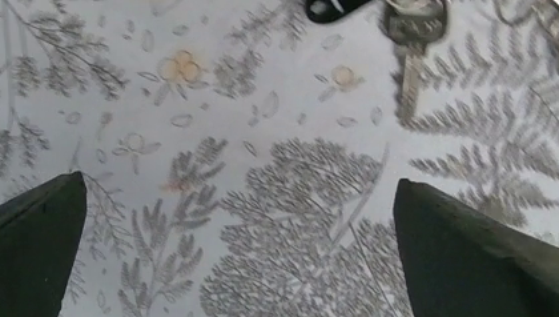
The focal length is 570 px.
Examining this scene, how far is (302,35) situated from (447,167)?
0.264ft

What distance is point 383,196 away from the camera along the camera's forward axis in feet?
0.812

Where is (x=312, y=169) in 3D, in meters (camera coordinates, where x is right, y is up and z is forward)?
(0.013, -0.004, 0.246)

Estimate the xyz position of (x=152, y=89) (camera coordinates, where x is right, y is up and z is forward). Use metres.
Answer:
(-0.055, 0.029, 0.241)

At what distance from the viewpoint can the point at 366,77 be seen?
23.1 centimetres

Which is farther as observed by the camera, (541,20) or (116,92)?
(116,92)

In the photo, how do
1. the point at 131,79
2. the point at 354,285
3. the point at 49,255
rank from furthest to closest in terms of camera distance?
the point at 354,285, the point at 131,79, the point at 49,255

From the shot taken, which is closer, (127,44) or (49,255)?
(49,255)

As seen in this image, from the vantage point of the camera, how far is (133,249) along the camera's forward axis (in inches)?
10.56

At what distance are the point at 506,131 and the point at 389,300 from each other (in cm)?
9.1

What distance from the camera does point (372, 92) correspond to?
9.16 inches

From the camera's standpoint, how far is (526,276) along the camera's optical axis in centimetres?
8.8

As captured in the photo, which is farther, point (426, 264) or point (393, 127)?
point (393, 127)

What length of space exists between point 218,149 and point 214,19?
5.6cm

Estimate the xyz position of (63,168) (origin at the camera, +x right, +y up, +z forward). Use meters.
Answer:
(-0.100, -0.004, 0.258)

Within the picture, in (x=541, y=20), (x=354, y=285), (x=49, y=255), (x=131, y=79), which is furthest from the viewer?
(x=354, y=285)

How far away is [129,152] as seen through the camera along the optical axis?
0.826 ft

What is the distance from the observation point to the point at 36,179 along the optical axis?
261mm

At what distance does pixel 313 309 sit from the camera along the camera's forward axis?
10.62 inches

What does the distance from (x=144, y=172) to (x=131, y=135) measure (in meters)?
0.018

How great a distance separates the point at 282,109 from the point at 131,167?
74mm

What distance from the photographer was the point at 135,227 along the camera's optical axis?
0.867 feet
